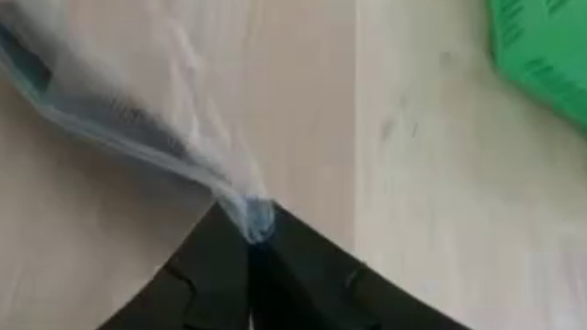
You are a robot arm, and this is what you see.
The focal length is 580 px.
The camera sees pixel (548,9) at a depth of twenty-five centimetres.
The camera sees pixel (425,211) at a depth of twenty-one centimetres.
The camera sees pixel (338,273) at a depth of eight centimetres.
